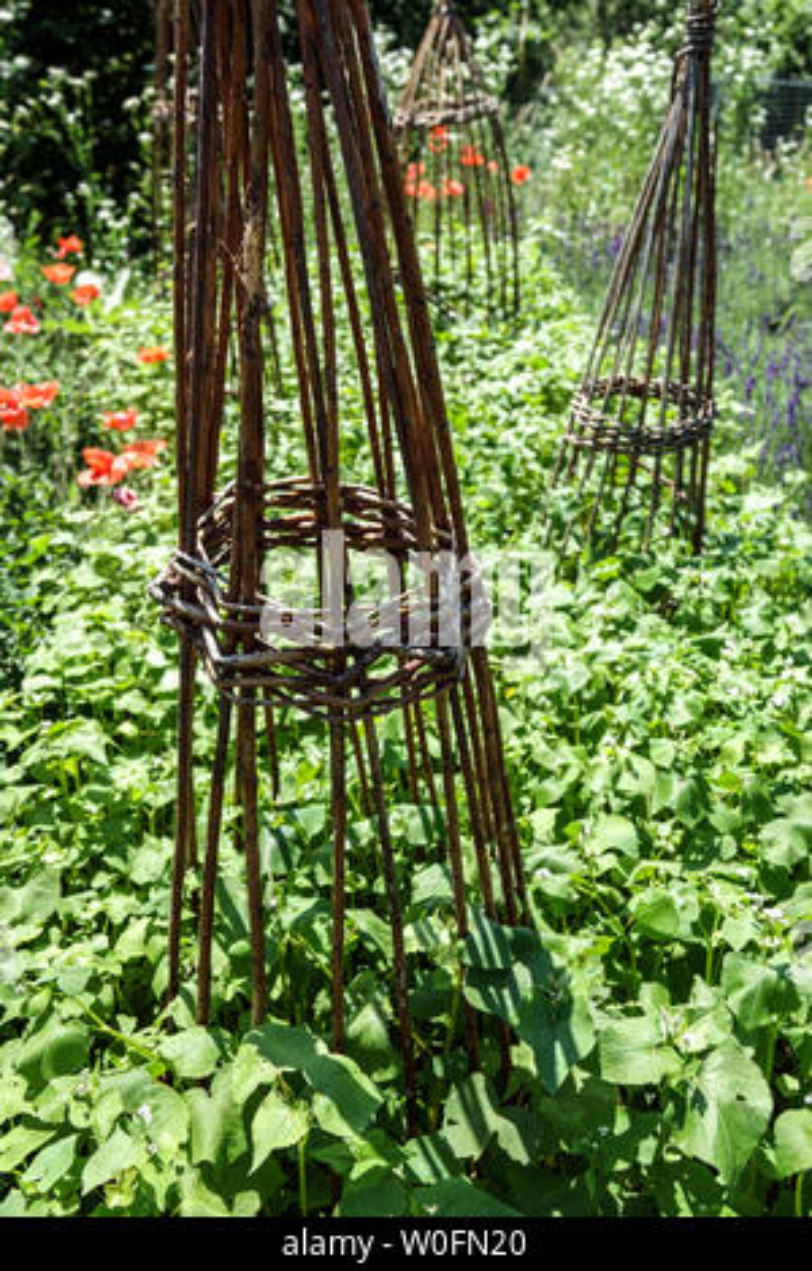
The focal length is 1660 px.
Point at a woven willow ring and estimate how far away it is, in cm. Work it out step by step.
Position in the image: (336, 631)
Endpoints: (152, 588), (488, 626)
Span in pixels = √((488 − 152)² + (626 − 588)²) = 338 px
Actual span ≈ 28.0 cm
Depth = focal length × actual span / span in pixels = 1660 × 28.0 / 338 = 137.5 cm
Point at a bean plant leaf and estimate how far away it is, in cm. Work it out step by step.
Position in the image: (726, 1110)
Endpoints: (721, 1177), (737, 1042)
Span in pixels = √((737 − 721)² + (1177 − 1042)²) = 136 px
Actual span ≈ 11.1 cm
Depth = focal length × actual span / span in pixels = 1660 × 11.1 / 136 = 135.5 cm
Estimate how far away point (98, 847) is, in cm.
185.5
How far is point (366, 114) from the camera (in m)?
1.346
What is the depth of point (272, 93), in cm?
130.8
